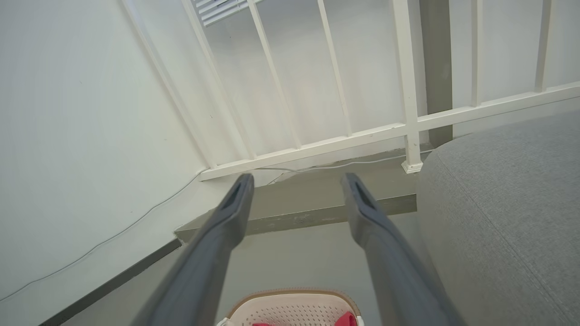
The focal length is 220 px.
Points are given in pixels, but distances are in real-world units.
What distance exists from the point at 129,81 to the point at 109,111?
0.417ft

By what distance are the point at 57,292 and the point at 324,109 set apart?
126.8 centimetres

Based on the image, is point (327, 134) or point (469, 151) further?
point (327, 134)

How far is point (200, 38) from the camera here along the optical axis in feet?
2.29

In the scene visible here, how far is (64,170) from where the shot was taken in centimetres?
70.3

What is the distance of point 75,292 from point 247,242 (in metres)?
0.68

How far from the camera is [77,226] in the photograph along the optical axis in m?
0.75

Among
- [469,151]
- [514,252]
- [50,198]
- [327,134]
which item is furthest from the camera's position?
[327,134]

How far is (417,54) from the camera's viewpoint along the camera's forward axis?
838 mm

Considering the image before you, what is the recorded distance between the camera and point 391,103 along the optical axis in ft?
3.07

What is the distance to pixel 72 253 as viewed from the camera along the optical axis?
0.76 metres

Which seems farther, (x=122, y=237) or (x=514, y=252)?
(x=122, y=237)

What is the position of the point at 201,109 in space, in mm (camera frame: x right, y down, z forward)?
(-367, -219, 913)

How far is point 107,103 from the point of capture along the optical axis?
2.417 feet

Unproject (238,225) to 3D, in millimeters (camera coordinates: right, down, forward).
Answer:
(-20, 24, 85)

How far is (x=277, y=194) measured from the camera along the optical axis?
95.8 centimetres

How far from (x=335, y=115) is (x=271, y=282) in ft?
2.36

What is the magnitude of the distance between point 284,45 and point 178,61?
424mm

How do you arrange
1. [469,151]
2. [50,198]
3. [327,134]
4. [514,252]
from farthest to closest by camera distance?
[327,134] → [50,198] → [469,151] → [514,252]

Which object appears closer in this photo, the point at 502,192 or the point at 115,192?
the point at 502,192

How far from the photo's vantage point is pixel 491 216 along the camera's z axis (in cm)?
27.1

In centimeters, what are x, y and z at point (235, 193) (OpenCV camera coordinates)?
(-2.4, 1.4, 9.7)

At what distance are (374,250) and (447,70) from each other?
98.3 cm
